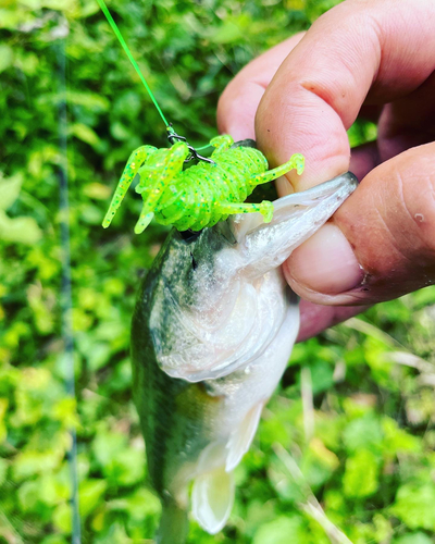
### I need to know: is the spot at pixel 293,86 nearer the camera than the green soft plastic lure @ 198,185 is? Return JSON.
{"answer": false}

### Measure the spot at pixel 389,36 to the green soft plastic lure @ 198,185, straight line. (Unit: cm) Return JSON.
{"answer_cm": 8.3}

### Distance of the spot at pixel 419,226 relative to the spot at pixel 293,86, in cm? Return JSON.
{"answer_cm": 4.9}

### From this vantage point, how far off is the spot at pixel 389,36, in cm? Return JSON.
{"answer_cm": 14.5}

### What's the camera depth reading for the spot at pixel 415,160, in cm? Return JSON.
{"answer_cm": 11.4}

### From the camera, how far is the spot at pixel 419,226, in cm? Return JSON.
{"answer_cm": 11.3}

